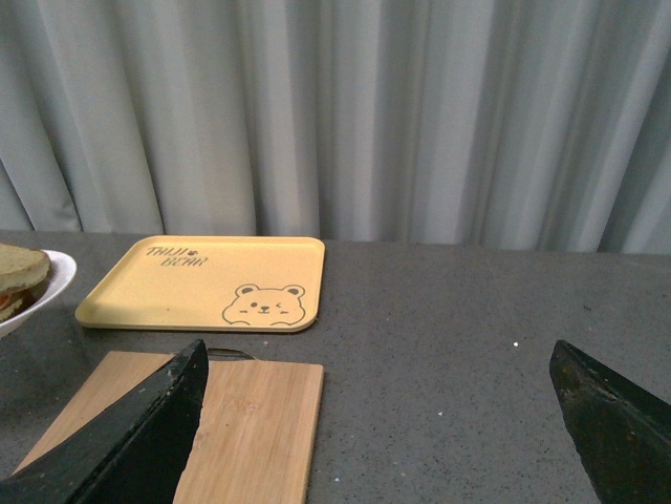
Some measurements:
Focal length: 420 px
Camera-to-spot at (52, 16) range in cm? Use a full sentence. As far as I can tell, the spot at (52, 16) is 53.7cm from the camera.
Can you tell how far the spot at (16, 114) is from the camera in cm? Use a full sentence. In camera coordinates, the spot at (16, 114) has a depth of 62.4cm.
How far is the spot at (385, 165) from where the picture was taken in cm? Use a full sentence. The z-distance from the camera to the spot at (385, 165) is 66.6cm.
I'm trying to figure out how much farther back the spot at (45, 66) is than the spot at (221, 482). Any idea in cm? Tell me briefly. Depth-wise, the spot at (45, 66) exceeds the spot at (221, 482) by 27.6cm.
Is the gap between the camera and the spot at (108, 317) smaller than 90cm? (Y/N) Y
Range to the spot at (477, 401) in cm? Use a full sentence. The distance between the lens and the spot at (477, 401) is 41.7cm.
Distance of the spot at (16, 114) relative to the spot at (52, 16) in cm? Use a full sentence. The distance separating the spot at (52, 16) and the spot at (16, 114) is roughly 17.4cm.
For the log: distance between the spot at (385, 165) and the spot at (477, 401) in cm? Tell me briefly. Straight-line distance, the spot at (385, 165) to the spot at (477, 401): 38.8cm.
